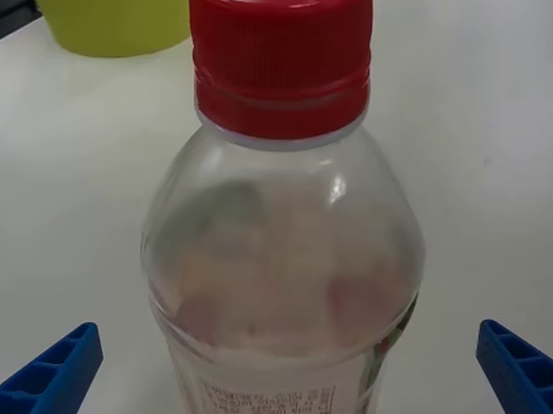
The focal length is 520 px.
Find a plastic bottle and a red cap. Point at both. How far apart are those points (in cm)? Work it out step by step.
Plastic bottle: pixel (278, 270), depth ≈ 9.7 cm
Red cap: pixel (274, 39), depth ≈ 7.5 cm
Offset across the image ≈ 3.7 cm
Depth offset = 9.7 - 7.5 = 2.2 cm
Straight-line distance = sqrt(offset across the image^2 + depth offset^2) = sqrt(3.7^2 + 2.2^2) = 4.3 cm
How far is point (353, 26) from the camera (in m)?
0.08
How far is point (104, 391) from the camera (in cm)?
25.0
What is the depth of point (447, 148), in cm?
39.8
